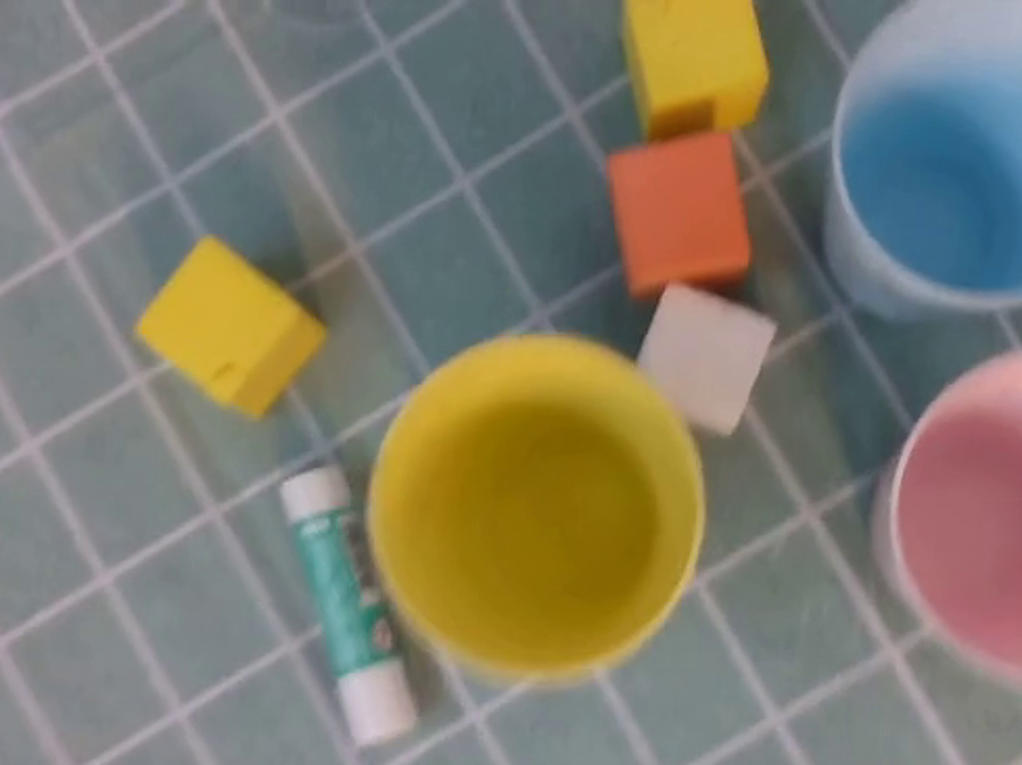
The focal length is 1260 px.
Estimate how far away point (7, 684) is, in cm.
39.5
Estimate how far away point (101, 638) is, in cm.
39.4
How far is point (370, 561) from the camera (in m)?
0.385
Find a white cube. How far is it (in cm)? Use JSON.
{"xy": [705, 354], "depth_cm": 35.8}
